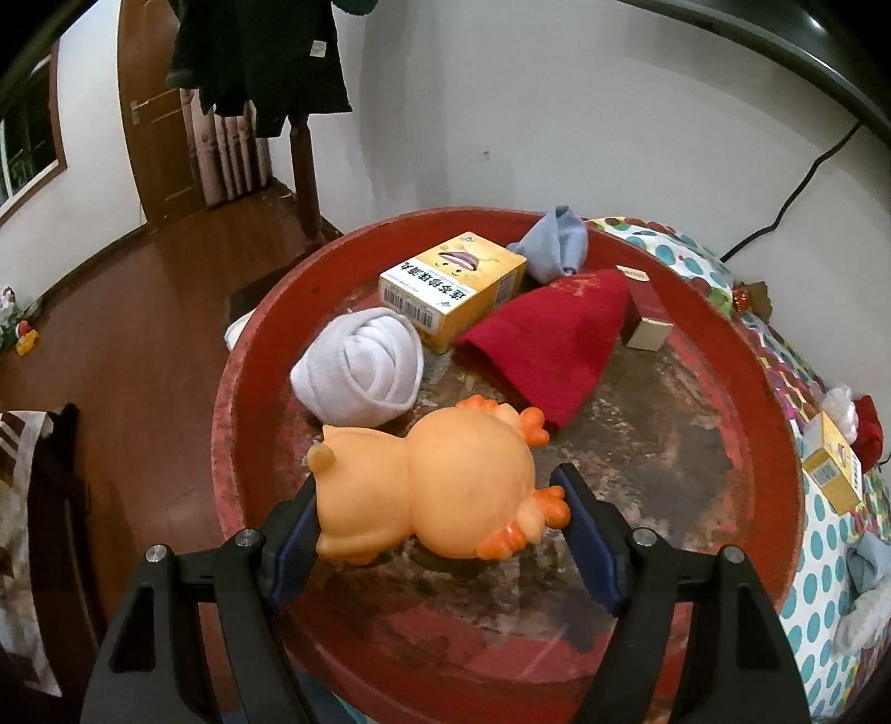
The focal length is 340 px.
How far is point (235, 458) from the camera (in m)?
0.10
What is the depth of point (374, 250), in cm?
21.8
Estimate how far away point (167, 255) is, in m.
1.44
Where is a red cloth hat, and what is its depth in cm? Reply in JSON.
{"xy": [552, 340], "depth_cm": 15.9}
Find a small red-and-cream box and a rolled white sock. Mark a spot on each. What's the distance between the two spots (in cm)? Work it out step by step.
Small red-and-cream box: at (646, 318), depth: about 19.1 cm
Rolled white sock: at (362, 365), depth: about 12.6 cm
Difference across the image: about 16.4 cm
Depth difference = 19.1 - 12.6 = 6.5 cm
Total distance = sqrt(difference across the image^2 + depth difference^2) = sqrt(16.4^2 + 6.5^2) = 17.6 cm
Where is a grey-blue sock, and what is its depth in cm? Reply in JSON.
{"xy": [557, 243], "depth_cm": 19.4}
